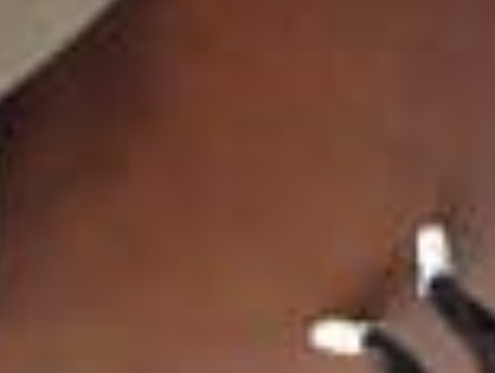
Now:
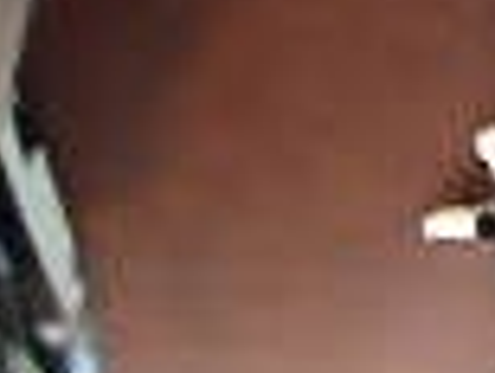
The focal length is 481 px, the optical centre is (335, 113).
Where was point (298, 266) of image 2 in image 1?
[186, 350]
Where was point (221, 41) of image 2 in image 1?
[172, 106]
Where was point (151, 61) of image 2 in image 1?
[106, 105]
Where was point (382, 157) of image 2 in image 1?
[287, 254]
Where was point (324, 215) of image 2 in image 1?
[222, 300]
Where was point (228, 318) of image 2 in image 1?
out of view
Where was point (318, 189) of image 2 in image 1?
[222, 272]
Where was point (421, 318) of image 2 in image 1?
out of view
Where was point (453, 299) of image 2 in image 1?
out of view
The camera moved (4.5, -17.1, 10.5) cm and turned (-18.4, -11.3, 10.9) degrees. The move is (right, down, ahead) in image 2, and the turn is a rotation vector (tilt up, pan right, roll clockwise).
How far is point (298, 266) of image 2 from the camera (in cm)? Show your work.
Same point in image 1: (186, 350)
Lens distortion: too large to triangulate
Estimated depth ≈ 138.8 cm
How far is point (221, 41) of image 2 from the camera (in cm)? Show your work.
Same point in image 1: (172, 106)
Lens distortion: small
Corrected for the turn = (172, 106) rotated by (18.4, 11.3, -10.9) degrees = (254, -27)
Parallax in y = -27 - 41 = -68 px
Pixels from centre = -27 - 113 = -140 px
Depth = (focal length · move down - pixels from centre · move ahead) / parallax = (481 · (-17.1) - (-140) · 10.5) / (-68) = (-8225.1 - (-1470)) / (-68) = -6755.1 / (-68) = 99.3 cm
